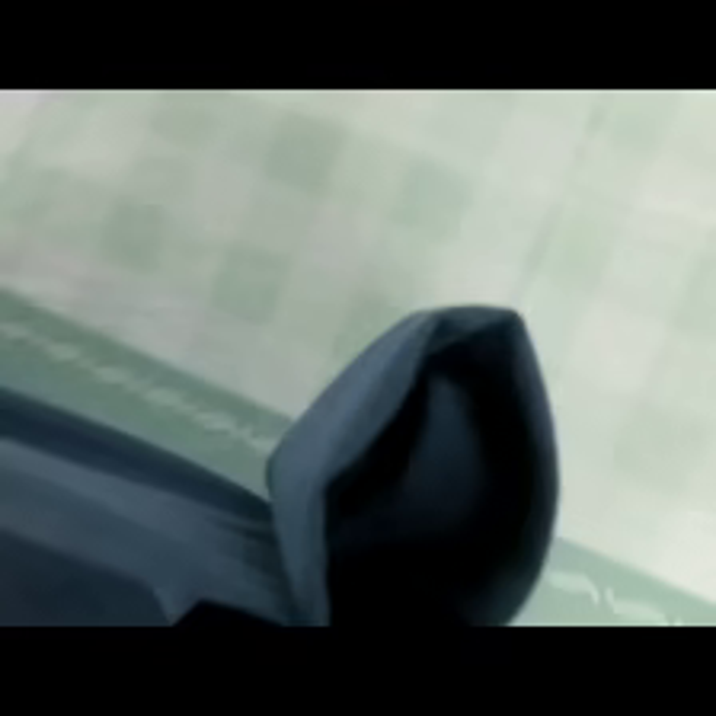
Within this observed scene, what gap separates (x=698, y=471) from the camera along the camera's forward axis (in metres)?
0.371

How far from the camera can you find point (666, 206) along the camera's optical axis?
377 millimetres

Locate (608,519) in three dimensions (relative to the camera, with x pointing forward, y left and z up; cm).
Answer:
(37.8, -15.4, -6.3)

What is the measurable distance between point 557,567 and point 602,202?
19.2 centimetres

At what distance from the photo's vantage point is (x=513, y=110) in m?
0.392

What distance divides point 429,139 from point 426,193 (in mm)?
30

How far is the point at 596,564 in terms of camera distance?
38.0 centimetres

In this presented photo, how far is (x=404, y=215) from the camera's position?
40.1 centimetres

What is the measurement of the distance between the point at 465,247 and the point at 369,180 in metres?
0.065

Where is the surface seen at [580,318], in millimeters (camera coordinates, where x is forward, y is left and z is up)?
(384, -141, 42)

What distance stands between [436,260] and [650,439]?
14.4 cm

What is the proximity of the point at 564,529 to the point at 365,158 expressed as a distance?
226mm

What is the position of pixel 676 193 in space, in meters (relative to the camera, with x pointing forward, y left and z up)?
(0.376, -0.187, 0.105)

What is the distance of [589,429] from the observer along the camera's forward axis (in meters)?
0.381

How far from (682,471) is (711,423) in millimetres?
28

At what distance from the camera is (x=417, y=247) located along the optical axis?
399mm

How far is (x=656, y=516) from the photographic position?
0.374 meters

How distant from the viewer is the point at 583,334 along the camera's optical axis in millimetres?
384
